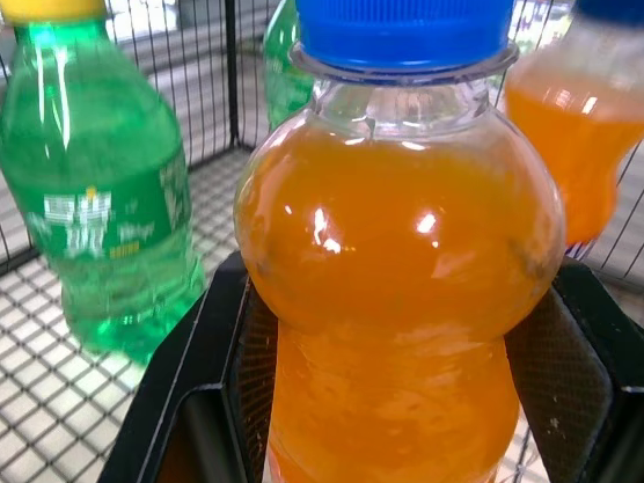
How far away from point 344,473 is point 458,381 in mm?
30

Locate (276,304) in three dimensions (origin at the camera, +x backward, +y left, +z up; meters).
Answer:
(-0.071, 0.007, -0.010)

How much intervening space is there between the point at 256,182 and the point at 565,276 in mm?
53

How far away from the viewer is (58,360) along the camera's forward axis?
0.217 meters

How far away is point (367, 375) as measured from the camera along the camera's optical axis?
76 mm

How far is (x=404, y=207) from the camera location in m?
0.063

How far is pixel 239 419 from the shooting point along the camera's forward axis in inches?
2.52

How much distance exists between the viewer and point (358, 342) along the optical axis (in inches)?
2.71

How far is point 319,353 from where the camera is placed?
75 millimetres

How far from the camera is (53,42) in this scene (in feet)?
0.455

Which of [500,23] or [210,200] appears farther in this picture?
[210,200]

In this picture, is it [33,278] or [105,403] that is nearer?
[105,403]

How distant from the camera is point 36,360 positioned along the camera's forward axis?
8.53 inches

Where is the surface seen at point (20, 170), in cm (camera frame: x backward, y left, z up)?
(-14.7, 10.0, 2.3)

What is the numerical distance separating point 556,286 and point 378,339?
0.031 m

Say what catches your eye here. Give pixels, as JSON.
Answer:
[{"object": "orange soda bottle", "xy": [400, 266]}]

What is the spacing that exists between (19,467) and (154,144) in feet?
0.456
